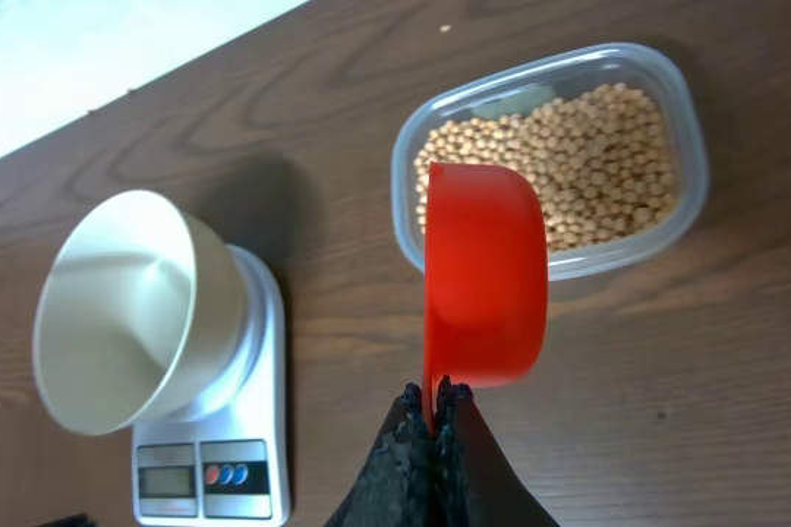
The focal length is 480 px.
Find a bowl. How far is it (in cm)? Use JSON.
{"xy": [141, 299], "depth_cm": 39.5}
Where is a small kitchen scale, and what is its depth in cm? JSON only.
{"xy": [210, 451], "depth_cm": 36.0}
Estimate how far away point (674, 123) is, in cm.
22.8
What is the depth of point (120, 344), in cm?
38.4
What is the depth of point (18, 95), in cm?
54.9
